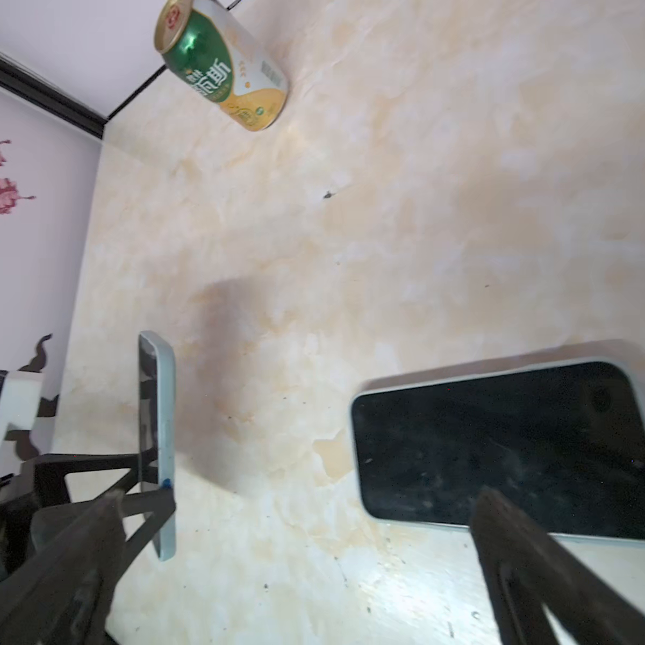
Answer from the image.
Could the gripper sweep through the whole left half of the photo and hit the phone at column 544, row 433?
No.
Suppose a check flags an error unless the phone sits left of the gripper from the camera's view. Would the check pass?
No.
